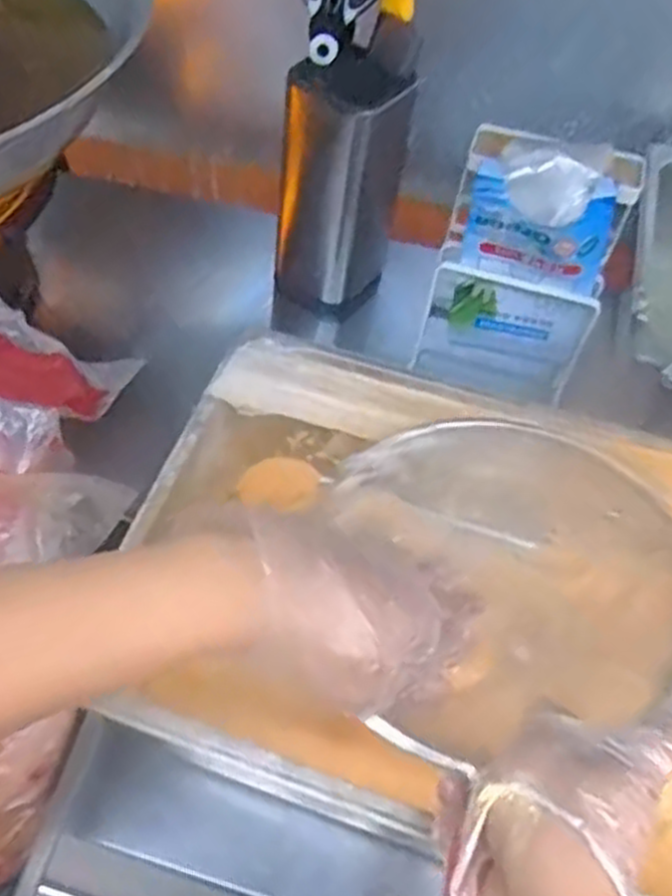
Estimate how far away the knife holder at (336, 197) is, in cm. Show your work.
Edges: (358, 47), (315, 312)
True size ≈ 27.2 cm
Size in pixels = √((358 − 315)² + (312 − 47)²) = 268 px
Focal length ≈ 800 px
Distance = focal length × true size ÷ size in pixels = 800 × 27.2 ÷ 268 = 81.2 cm
